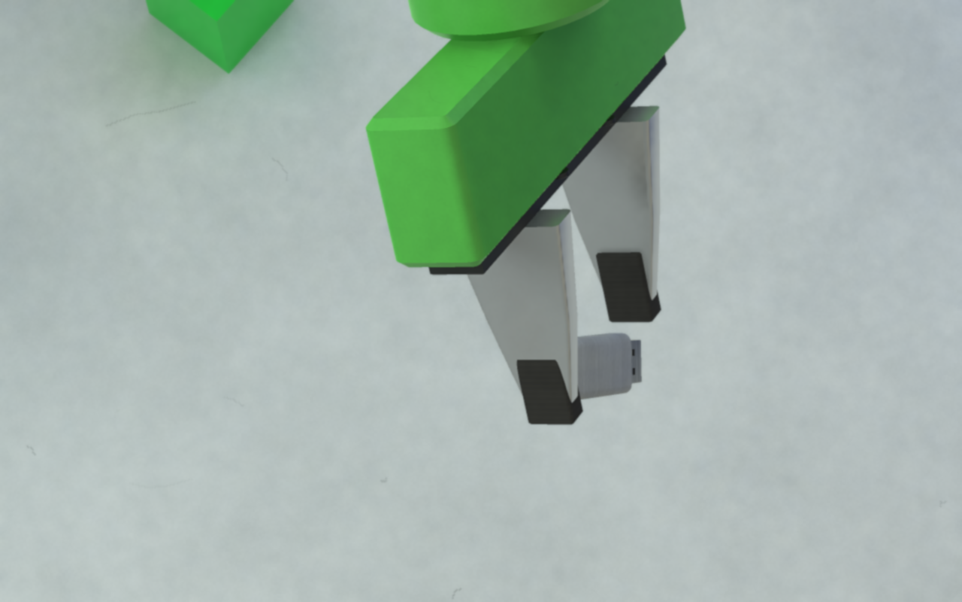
Kindly provide the distance between the plug located at (607, 364) and the spot at (642, 62).
A: 0.083 metres B: 0.053 metres
A: 0.083 metres
What distance separates the plug located at (607, 364) from the camera?
A: 0.999 metres B: 0.610 metres
A: 0.999 metres
Length of the straight line joining the spot at (561, 199) and the spot at (586, 50)?
A: 1.149 metres B: 0.636 metres C: 2.075 metres D: 0.352 metres
D: 0.352 metres
What's the depth of the spot at (386, 68) in this frame?
A: 2.051 metres B: 1.336 metres C: 0.870 metres D: 0.567 metres
B: 1.336 metres
Depth of the spot at (561, 199) from the viewer?
A: 3.738 metres B: 2.220 metres C: 6.292 metres D: 1.319 metres
D: 1.319 metres
Guess how far the spot at (818, 286) is from the lens.
A: 5.590 metres B: 2.703 metres C: 11.563 metres D: 1.307 metres
D: 1.307 metres
What depth does the camera see the spot at (237, 16) at?
A: 0.344 metres B: 0.669 metres C: 1.303 metres D: 0.177 metres
C: 1.303 metres
Please give distance of the spot at (518, 213) from the spot at (386, 68).
A: 0.414 metres B: 0.661 metres
A: 0.414 metres
